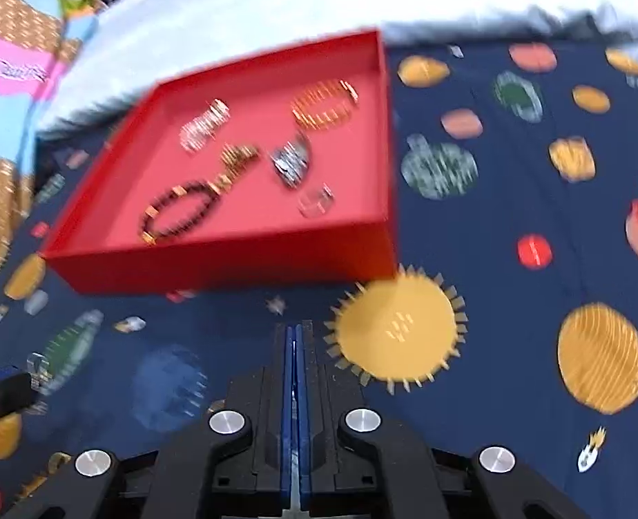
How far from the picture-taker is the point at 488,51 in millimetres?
359

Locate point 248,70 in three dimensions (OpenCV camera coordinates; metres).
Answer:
(-0.068, -0.183, 0.384)

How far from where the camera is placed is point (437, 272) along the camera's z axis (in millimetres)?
229

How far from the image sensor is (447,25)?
1.215ft

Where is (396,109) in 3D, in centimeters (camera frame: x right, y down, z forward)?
(6.5, -12.1, 33.1)

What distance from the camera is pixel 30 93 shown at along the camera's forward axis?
0.523 m

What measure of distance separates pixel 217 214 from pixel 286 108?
0.449ft

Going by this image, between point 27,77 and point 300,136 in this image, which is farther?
point 27,77

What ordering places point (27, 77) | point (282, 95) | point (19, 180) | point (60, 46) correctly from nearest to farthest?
point (282, 95) < point (19, 180) < point (27, 77) < point (60, 46)

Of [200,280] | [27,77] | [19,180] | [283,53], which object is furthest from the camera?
[27,77]

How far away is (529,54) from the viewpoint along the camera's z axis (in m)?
0.342

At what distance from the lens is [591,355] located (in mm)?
174

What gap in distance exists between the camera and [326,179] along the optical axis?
30.1 cm

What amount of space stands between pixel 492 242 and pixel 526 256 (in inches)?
0.85

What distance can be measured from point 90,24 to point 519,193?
91.3cm

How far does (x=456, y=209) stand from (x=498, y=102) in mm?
125

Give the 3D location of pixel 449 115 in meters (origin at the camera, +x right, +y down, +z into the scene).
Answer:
(0.103, -0.111, 0.310)

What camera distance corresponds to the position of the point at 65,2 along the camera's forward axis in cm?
77.0

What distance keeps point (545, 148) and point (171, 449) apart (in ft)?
0.952

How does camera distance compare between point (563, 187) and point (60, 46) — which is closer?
point (563, 187)

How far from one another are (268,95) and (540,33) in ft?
0.963

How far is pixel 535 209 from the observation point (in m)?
0.235

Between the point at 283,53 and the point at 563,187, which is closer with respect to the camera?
the point at 563,187
